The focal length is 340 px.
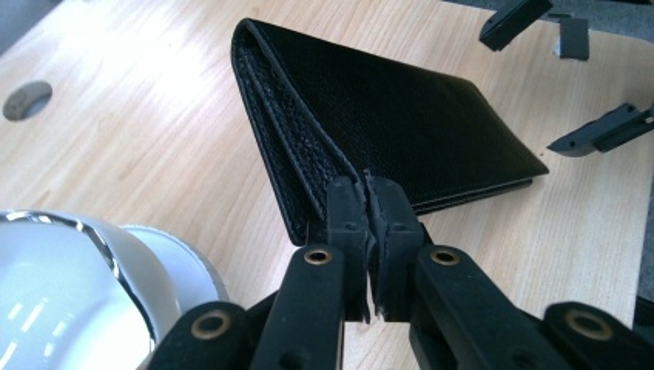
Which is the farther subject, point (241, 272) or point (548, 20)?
point (548, 20)

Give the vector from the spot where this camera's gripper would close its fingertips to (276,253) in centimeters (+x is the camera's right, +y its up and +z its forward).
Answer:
(-4.4, -3.9, 11.5)

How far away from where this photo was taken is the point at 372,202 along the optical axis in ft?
0.30

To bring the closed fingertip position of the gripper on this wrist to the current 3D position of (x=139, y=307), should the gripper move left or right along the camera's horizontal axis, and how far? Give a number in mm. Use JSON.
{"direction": "left", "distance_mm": 91}

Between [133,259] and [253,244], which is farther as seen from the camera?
[253,244]

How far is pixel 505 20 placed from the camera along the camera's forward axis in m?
0.21

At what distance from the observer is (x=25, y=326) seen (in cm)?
18.2

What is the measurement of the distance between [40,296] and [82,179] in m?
0.13

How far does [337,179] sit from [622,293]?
0.656ft

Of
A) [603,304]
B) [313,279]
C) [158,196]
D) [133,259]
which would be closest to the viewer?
[313,279]

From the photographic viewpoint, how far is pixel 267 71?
5.22 inches

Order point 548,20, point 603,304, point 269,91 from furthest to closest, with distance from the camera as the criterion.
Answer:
point 548,20 > point 603,304 > point 269,91

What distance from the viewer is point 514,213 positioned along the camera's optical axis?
21.9cm

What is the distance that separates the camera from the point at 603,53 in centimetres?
26.3

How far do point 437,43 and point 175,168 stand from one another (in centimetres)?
24.6

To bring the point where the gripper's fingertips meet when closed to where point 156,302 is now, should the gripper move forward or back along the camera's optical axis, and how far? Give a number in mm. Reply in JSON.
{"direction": "forward", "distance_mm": 37}

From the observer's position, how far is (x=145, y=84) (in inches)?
12.39

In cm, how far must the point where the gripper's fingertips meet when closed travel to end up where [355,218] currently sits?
3.0

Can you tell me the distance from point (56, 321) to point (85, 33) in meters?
0.31

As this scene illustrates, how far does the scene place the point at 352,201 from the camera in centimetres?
9.1

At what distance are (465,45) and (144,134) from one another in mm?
287

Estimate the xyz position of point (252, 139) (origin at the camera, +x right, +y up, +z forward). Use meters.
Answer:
(-0.061, 0.037, 0.272)

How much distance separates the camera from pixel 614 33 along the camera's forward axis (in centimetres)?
27.1

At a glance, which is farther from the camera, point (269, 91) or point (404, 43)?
point (404, 43)

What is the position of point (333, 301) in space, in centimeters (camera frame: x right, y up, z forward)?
(0.1, -2.1, 5.9)

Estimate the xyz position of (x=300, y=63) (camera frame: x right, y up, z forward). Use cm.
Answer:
(-1.1, 5.0, 13.8)

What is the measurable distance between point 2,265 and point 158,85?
20.2cm
